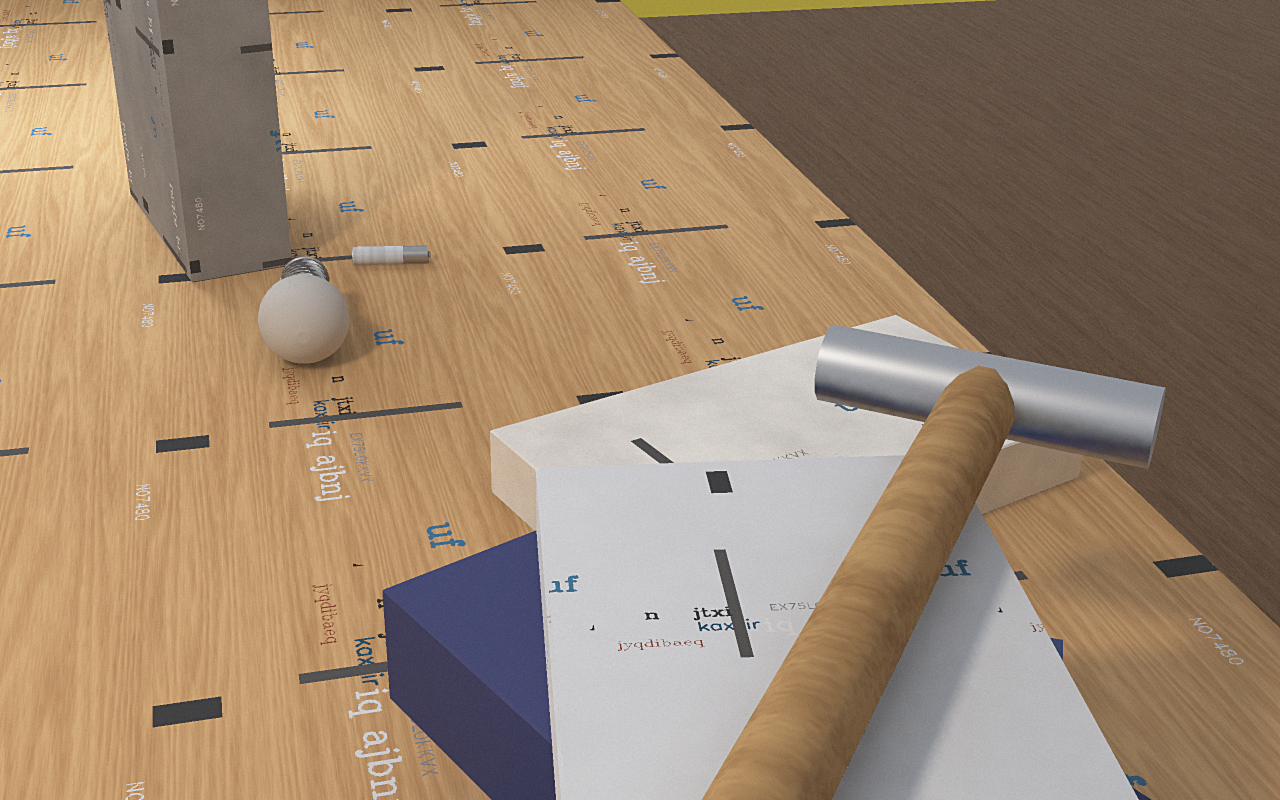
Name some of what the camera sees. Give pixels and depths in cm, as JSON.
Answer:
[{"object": "battery", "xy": [390, 255], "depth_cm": 92.2}]

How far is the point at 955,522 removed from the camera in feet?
1.445

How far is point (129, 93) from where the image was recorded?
951 mm

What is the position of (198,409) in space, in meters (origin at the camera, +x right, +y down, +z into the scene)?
(-0.214, 0.005, 0.764)

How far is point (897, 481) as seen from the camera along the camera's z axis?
450 millimetres

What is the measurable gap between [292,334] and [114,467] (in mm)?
115

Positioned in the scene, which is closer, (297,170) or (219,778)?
(219,778)

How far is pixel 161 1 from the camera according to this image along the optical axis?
2.709 ft

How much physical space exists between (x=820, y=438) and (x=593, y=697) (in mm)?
304

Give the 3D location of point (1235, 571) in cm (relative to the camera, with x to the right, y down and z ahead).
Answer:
(88.1, 25.4, 232.9)

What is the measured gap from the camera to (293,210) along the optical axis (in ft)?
3.293

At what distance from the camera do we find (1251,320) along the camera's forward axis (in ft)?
10.268

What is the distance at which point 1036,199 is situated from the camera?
3726mm

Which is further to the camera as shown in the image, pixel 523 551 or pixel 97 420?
pixel 97 420

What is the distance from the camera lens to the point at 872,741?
0.384 metres

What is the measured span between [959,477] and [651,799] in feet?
0.473

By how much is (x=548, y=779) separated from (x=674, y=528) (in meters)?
0.085

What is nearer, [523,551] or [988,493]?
[523,551]
